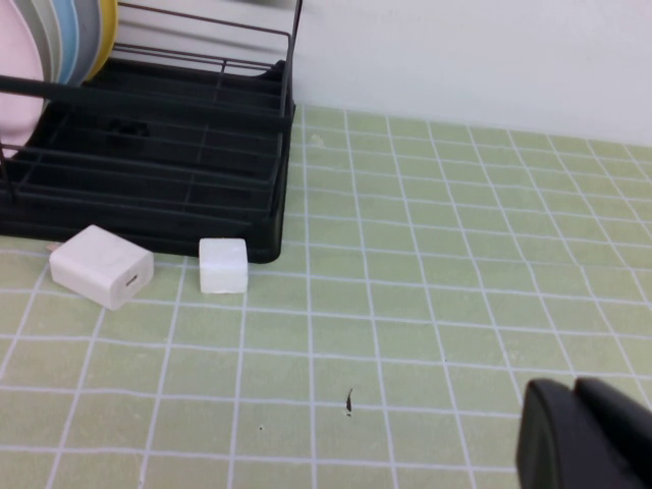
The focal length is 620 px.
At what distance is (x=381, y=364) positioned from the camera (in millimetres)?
441

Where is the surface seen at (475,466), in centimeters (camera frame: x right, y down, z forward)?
(9.5, 13.1, 39.2)

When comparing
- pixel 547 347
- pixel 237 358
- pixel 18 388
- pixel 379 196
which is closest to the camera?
pixel 18 388

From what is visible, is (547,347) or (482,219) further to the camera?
(482,219)

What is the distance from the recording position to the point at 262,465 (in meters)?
0.37

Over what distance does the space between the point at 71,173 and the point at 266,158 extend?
16.9 centimetres

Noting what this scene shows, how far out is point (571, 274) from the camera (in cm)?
55.7

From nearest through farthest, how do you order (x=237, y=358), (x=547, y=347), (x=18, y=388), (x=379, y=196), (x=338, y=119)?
1. (x=18, y=388)
2. (x=237, y=358)
3. (x=547, y=347)
4. (x=379, y=196)
5. (x=338, y=119)

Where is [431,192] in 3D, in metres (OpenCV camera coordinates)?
(0.107, -0.066, 0.618)

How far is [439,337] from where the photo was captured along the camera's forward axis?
470mm

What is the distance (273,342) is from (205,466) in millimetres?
103

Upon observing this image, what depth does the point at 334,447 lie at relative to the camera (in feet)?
1.26

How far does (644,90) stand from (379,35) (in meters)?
0.33

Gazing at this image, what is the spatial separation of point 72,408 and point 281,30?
0.47 metres

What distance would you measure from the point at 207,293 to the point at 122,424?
120mm

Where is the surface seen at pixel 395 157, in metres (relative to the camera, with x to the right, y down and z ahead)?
(0.076, -0.107, 0.654)

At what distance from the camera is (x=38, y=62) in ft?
1.52

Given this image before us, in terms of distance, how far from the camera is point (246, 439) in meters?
0.38

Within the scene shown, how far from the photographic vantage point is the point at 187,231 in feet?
1.54

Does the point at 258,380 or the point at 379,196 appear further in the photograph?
the point at 379,196

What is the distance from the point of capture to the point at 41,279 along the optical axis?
17.48 inches

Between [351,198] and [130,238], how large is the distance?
21.2 centimetres

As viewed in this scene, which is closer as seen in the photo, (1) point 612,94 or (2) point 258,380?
(2) point 258,380
